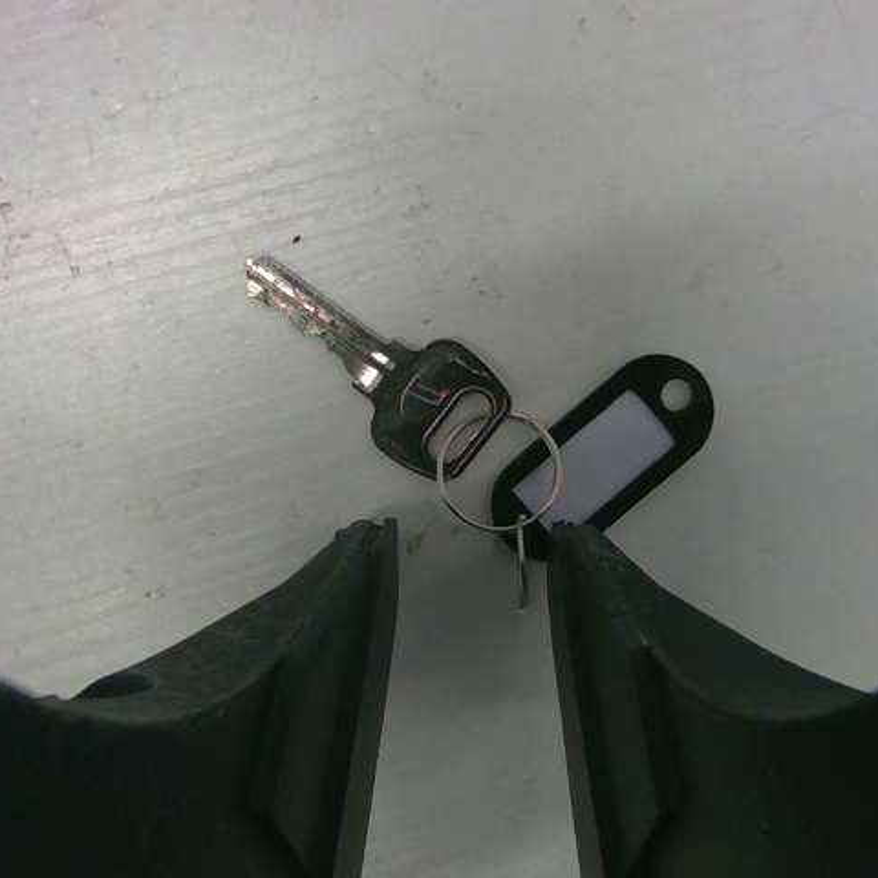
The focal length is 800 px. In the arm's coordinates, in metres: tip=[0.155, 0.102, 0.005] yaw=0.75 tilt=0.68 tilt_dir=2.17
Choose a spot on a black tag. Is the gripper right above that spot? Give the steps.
Black tag: pixel (615, 445)
Where the gripper would land: (469, 526)
Offset right in the picture ≈ 0.028 m
Offset up in the picture ≈ 0.016 m
Picture right, in the arm's axes = (cos(yaw), sin(yaw)) = (cos(0.75), sin(0.75)) = (0.732, 0.682)
Picture up, in the arm's axes = (-sin(yaw), cos(yaw)) = (-0.682, 0.732)
Move = offset right × picture right + offset up × picture up = 0.028 × (0.732, 0.682) + 0.016 × (-0.682, 0.732) = (0.010, 0.031) m
New position = tip + move = (0.155, 0.102) + (0.010, 0.031) = (0.165, 0.133) m
Distance to move = √(0.010² + 0.031²) = 0.033 m
Lined up (within 0.02 m)? 0.033 ≥ 0.02, so no
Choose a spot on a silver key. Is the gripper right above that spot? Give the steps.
Silver key: pixel (423, 399)
Where the gripper would land: (469, 526)
Offset right in the picture ≈ -0.009 m
Offset up in the picture ≈ 0.026 m
Picture right, in the arm's axes = (cos(yaw), sin(yaw)) = (cos(0.75), sin(0.75)) = (0.732, 0.682)
Picture up, in the arm's axes = (-sin(yaw), cos(yaw)) = (-0.682, 0.732)
Move = offset right × picture right + offset up × picture up = -0.009 × (0.732, 0.682) + 0.026 × (-0.682, 0.732) = (-0.024, 0.013) m
New position = tip + move = (0.155, 0.102) + (-0.024, 0.013) = (0.131, 0.115) m
Distance to move = √((-0.024)² + 0.013²) = 0.027 m
Lined up (within 0.02 m)? 0.027 ≥ 0.02, so no
